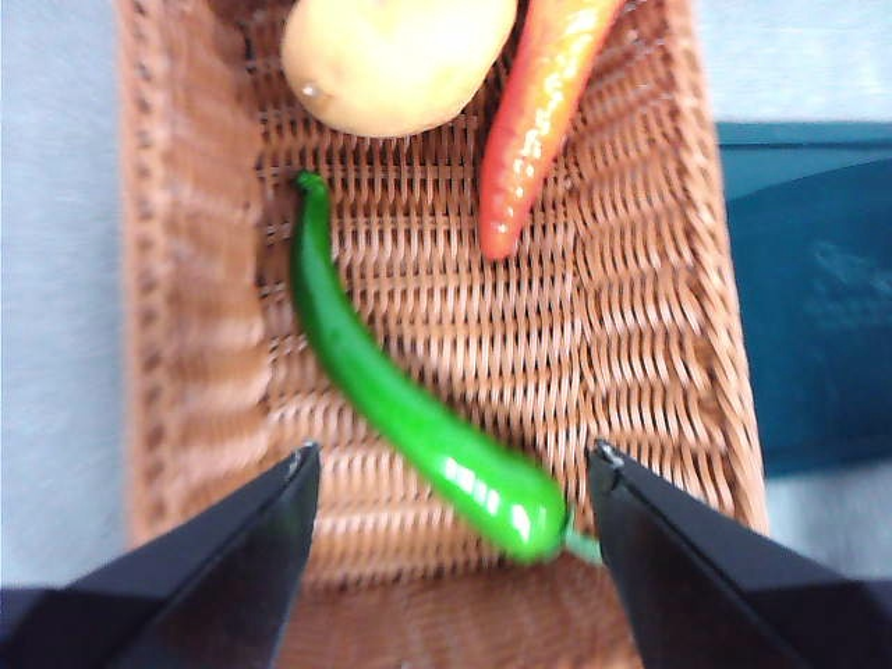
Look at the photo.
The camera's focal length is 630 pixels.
Among the potato at [393, 59] and the pepper at [406, 420], the end effector's fingertips are closer to the pepper.
